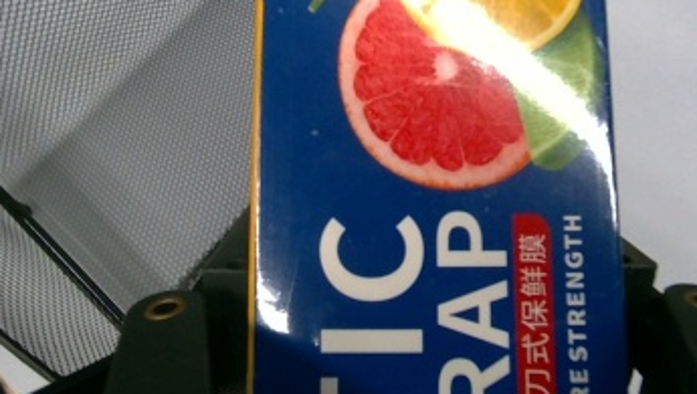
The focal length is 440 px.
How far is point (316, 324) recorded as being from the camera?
0.229 feet

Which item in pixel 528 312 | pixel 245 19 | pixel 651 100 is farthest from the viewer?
pixel 245 19

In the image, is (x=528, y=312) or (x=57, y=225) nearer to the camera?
(x=528, y=312)

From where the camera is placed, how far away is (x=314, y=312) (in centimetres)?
7.0

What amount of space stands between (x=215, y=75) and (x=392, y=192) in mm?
260

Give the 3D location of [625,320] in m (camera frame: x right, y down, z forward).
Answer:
(0.043, 0.019, 0.066)

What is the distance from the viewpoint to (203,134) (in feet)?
0.943

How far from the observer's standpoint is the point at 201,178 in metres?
0.279

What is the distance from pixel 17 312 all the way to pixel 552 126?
31.7cm

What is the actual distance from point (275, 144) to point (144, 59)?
0.283 m

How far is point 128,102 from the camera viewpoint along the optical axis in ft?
0.989

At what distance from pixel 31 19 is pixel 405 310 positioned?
15.33 inches

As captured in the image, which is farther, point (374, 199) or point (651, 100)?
point (651, 100)

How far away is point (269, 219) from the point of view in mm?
72

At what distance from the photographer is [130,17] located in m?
0.322

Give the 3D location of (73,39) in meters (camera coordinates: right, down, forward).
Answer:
(-0.198, -0.114, 0.323)

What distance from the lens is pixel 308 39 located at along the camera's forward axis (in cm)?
7.5

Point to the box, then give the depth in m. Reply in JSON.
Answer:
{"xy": [429, 152], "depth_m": 0.071}
